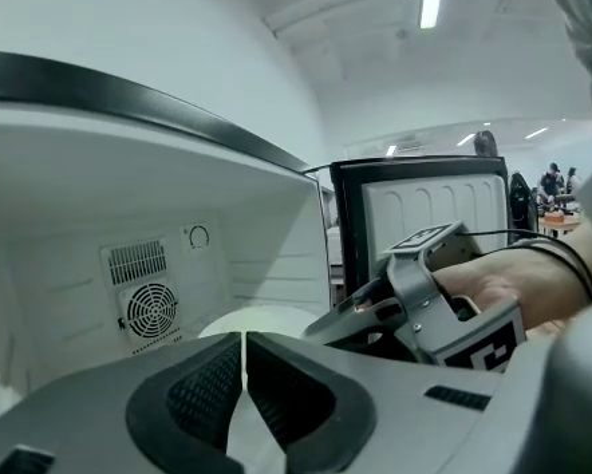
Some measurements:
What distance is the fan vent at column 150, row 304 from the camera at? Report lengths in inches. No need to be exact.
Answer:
9 inches
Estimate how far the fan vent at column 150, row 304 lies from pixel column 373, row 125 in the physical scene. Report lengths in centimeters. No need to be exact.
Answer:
320 centimeters
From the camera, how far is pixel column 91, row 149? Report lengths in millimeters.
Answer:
48 millimeters
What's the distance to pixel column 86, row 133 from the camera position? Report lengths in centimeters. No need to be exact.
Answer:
4 centimeters
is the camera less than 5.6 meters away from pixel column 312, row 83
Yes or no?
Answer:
yes
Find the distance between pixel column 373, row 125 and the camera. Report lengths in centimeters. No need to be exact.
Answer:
264 centimeters
